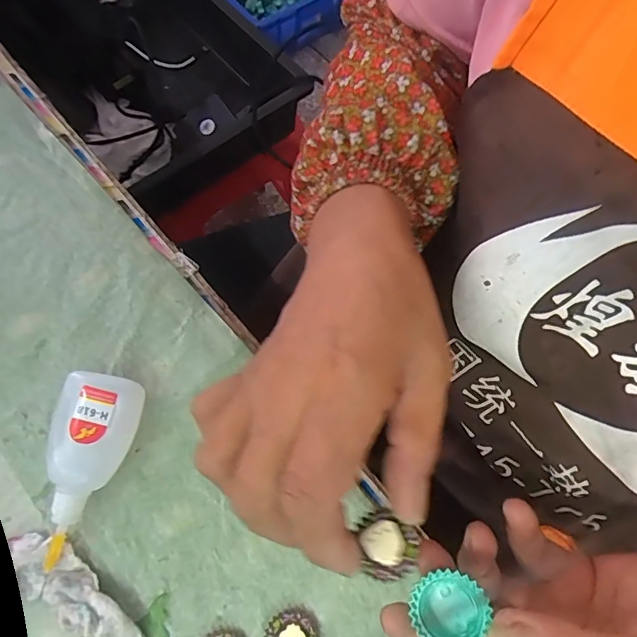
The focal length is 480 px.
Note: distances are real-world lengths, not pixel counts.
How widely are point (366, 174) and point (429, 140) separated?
42 mm

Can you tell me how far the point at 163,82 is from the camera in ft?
2.281

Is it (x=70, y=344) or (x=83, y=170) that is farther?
(x=83, y=170)

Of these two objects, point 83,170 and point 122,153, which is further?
point 122,153

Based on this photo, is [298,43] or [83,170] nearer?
[83,170]

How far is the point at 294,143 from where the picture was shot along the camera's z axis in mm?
718

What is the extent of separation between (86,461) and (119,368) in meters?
0.063

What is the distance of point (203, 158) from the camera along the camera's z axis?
58.2cm

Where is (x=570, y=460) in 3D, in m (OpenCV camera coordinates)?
(0.131, 0.074, 0.249)

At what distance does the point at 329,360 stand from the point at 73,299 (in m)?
0.216

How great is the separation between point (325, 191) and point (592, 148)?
4.72 inches

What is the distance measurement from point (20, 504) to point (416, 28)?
365 mm

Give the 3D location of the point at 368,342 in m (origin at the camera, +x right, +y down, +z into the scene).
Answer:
(0.019, 0.009, 0.178)

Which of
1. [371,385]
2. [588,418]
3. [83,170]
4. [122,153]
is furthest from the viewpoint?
[122,153]

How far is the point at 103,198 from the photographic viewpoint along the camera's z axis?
340 millimetres

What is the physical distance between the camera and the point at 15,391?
0.954 feet

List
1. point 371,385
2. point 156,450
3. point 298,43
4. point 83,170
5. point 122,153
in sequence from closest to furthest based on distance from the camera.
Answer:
point 371,385, point 156,450, point 83,170, point 122,153, point 298,43

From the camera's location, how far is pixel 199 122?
0.627 metres

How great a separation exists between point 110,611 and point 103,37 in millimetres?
699

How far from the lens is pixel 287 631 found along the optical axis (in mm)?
247

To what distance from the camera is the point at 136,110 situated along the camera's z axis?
0.681 meters

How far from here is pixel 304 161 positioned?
276 millimetres

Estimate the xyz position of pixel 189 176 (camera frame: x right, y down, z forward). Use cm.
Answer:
(-16.1, -17.8, 60.0)
